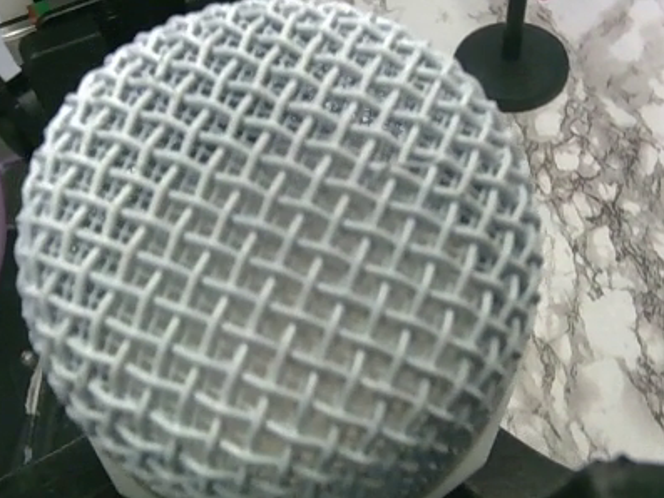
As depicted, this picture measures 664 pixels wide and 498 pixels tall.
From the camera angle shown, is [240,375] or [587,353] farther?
[587,353]

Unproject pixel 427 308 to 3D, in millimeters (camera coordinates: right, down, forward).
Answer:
(10, 6, 68)

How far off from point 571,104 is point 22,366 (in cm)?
53.1

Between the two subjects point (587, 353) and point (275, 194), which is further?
point (587, 353)

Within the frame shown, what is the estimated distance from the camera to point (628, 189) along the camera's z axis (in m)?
0.55

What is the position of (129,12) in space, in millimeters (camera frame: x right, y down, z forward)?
(-56, -66, 185)

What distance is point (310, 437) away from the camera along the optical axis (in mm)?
65

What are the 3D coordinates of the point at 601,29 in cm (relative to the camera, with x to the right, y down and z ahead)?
(26.8, -21.8, 65.0)

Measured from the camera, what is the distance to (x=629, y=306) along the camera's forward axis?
1.612ft

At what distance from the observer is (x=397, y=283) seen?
6.7 cm

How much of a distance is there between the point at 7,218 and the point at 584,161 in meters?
0.53

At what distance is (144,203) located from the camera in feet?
0.22

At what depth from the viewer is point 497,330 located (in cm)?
6.9

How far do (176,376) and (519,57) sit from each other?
2.028 feet

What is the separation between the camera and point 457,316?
0.225ft

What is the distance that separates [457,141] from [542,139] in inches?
21.76

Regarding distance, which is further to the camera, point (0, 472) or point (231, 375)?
point (0, 472)

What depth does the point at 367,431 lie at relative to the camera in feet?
0.21

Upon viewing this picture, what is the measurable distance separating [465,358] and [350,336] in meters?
0.01

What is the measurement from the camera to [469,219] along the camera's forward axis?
0.07 metres

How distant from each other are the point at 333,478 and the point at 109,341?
27 mm
